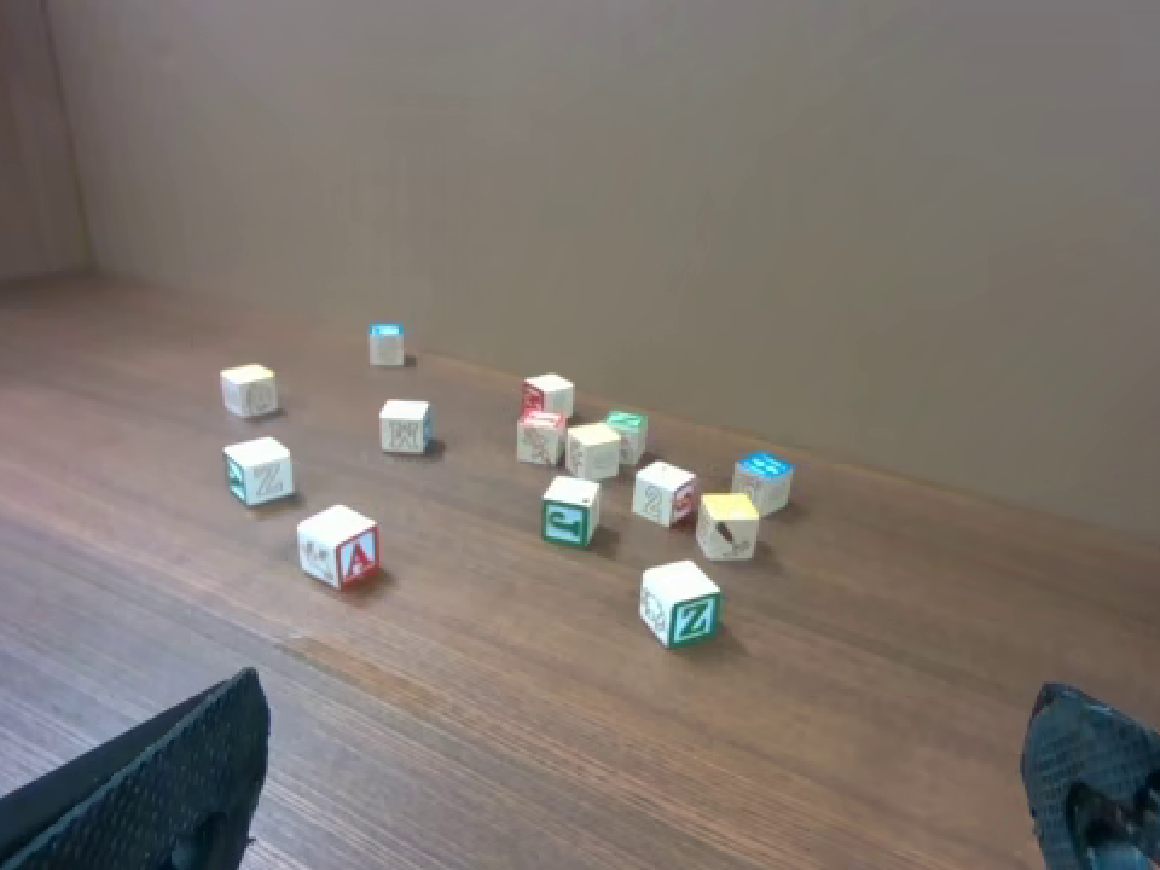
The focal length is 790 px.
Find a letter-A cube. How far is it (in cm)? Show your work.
Location: (334, 535)
Endpoints: (338, 506), (338, 588)
Size in the image = 588 - 506 = 82 px
True size: about 4.5 cm
Distance = focal length * true size / size in the image = 790 * 4.5 / 82 = 43.4 cm
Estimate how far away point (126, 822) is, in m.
0.070
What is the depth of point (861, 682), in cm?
38.9
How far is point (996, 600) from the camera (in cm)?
46.8
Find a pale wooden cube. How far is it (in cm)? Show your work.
Location: (259, 474)
Endpoints: (252, 440), (266, 501)
Size in the image = sqrt((266 - 252)^2 + (501 - 440)^2) = 63 px
True size: about 3.9 cm
Distance = focal length * true size / size in the image = 790 * 3.9 / 63 = 48.9 cm
